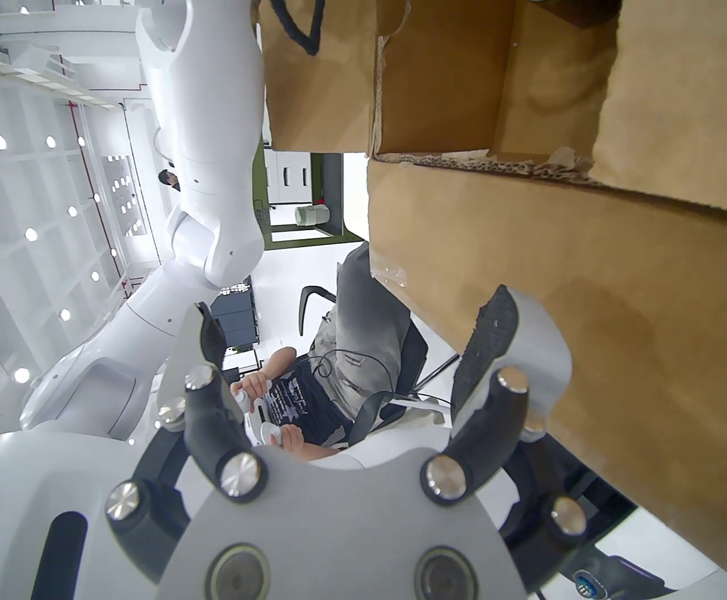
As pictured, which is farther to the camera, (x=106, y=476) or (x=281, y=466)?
(x=106, y=476)

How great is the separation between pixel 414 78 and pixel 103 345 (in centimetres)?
47.8

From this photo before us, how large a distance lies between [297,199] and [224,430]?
1.945 m

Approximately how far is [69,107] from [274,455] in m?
8.334

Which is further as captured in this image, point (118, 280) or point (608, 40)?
point (118, 280)

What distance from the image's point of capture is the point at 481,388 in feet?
0.246

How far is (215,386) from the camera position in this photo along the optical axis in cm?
7.9

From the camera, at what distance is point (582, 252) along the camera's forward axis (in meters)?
0.110

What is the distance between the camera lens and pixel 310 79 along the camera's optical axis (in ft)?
0.810

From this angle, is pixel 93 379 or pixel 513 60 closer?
pixel 513 60

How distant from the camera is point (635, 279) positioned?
9.5 centimetres

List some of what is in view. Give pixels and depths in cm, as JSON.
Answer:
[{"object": "open cardboard box", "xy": [567, 254], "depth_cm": 11.6}]

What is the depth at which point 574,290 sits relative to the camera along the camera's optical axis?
0.117 m

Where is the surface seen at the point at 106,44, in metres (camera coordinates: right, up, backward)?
(-4.004, 4.014, -3.882)

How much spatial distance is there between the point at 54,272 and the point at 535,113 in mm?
6639

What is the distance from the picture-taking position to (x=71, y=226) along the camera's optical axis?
479.5 cm

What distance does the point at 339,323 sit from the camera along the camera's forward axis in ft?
2.487

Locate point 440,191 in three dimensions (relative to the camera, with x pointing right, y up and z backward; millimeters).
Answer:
(58, 66, -177)
